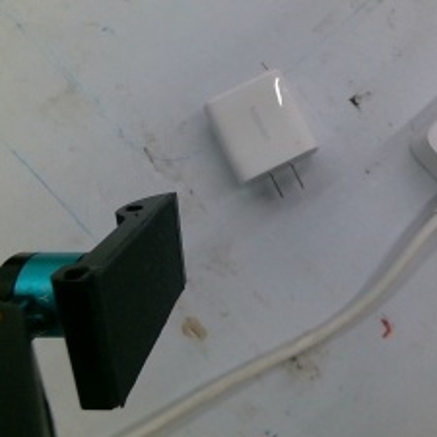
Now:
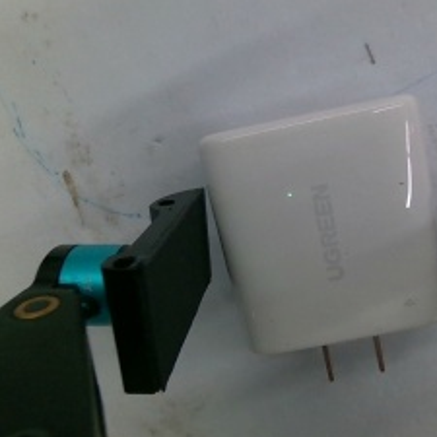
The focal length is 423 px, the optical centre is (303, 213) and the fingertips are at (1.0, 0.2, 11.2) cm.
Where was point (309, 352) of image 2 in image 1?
[265, 180]
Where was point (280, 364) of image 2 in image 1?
[254, 192]
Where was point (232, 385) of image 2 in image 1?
[240, 226]
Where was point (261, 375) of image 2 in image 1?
[250, 208]
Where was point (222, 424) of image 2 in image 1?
[240, 249]
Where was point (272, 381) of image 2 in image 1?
[257, 213]
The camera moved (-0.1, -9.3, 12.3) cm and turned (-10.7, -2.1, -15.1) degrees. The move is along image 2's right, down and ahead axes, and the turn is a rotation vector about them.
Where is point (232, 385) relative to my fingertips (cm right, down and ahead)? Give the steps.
In image 1: (240, 226)
Lens distortion: small
Corrected for the turn = (240, 226) rotated by (10.7, 2.1, 15.1) degrees = (264, 132)
Disparity in y = 132 - 385 = -253 px
Pixels from centre = 132 - 213 = -81 px
Depth = (focal length · move down - pixels from centre · move ahead) / disparity = (423 · (-9.3) - (-81) · 12.3) / (-253) = (-3933.9 - (-996.3)) / (-253) = -2937.6 / (-253) = 11.6 cm
Right of the camera = (x - centre x) · depth / focal length = (232 - 303) · 11.6 / 423 = -1.9 cm
Down from the camera = (y - centre y) · depth / focal length = (385 - 213) · 11.6 / 423 = 4.7 cm
From the fingertips = (right, down, depth) - fingertips = (-1.9, 4.7, 11.6) - (1.0, 0.2, 11.2) = (-2.9, 4.5, 0.4) cm
Between the fingers? no
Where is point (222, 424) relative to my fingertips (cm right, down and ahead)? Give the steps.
In image 1: (240, 249)
Lens distortion: small
Corrected for the turn = (240, 249) rotated by (10.7, 2.1, 15.1) degrees = (259, 155)
Disparity in y = 155 - 424 = -269 px
Pixels from centre = 155 - 213 = -58 px
Depth = (focal length · move down - pixels from centre · move ahead) / disparity = (423 · (-9.3) - (-58) · 12.3) / (-269) = (-3933.9 - (-713.4)) / (-269) = -3220.5 / (-269) = 12.0 cm
Right of the camera = (x - centre x) · depth / focal length = (222 - 303) · 12.0 / 423 = -2.3 cm
Down from the camera = (y - centre y) · depth / focal length = (424 - 213) · 12.0 / 423 = 6.0 cm
From the fingertips = (right, down, depth) - fingertips = (-2.3, 6.0, 12.0) - (1.0, 0.2, 11.2) = (-3.3, 5.8, 0.8) cm
Between the fingers? no
